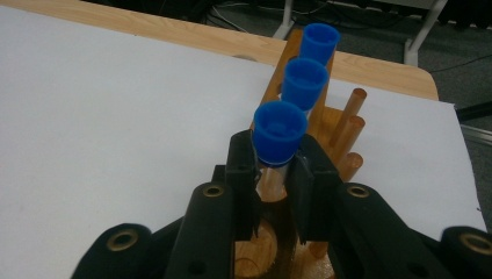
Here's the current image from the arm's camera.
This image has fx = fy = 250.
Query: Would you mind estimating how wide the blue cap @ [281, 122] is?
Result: 1.4 cm
